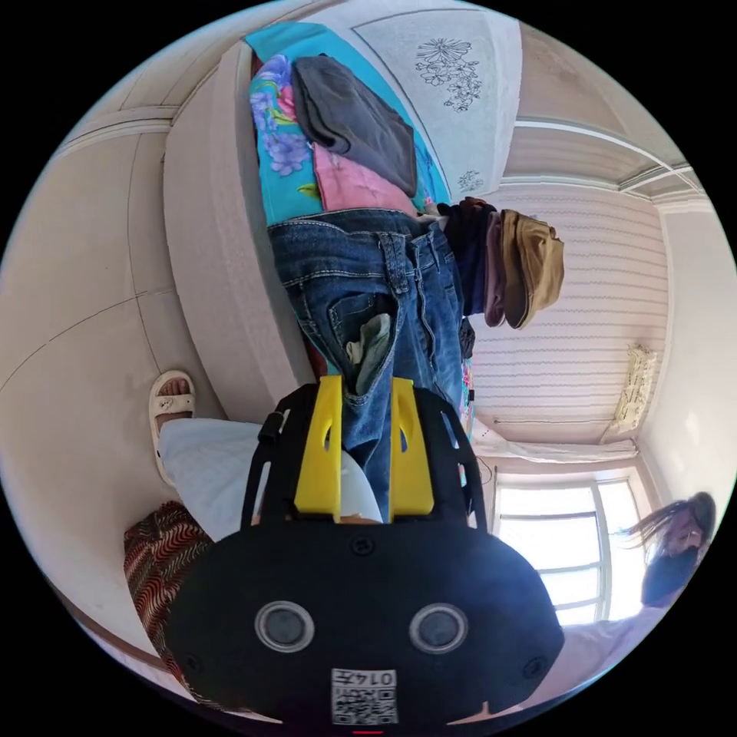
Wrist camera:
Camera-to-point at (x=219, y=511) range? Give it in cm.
16.7
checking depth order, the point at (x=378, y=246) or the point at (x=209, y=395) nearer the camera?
point at (x=378, y=246)
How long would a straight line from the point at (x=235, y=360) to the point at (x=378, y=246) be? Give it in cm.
26.5
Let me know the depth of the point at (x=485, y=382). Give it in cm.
203.3
